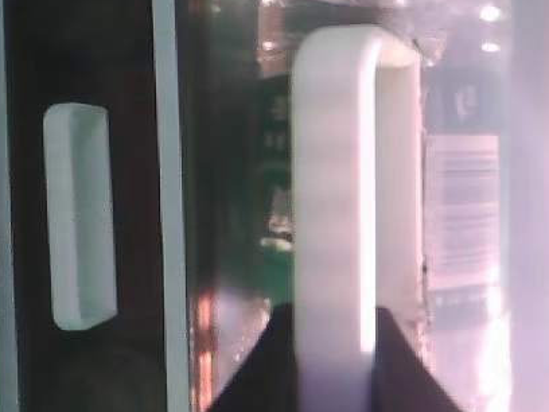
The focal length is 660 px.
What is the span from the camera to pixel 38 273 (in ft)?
1.099

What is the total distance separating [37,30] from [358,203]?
28.8cm

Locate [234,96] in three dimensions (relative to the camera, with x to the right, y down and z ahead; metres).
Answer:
(-0.018, -0.049, 0.297)

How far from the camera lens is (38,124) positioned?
334 mm

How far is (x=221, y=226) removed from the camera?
0.304 meters

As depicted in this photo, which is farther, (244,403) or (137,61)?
(137,61)

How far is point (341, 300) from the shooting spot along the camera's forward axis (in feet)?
0.308

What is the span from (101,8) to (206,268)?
0.446 feet

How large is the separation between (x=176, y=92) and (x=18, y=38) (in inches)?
3.62

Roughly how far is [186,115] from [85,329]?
104mm

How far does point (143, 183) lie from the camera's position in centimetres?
31.7

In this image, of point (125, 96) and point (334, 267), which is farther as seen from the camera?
point (125, 96)

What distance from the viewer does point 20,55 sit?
33.8cm

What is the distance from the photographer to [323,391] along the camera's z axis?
0.095 metres

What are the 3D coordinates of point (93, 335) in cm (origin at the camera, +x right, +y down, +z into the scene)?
(-8.4, 6.0, 32.7)

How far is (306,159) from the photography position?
9.5 centimetres

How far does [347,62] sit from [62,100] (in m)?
0.265

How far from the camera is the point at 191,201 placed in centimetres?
30.8

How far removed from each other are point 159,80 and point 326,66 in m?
0.231

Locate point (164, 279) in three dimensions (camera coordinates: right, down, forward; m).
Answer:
(-0.050, 0.033, 0.311)
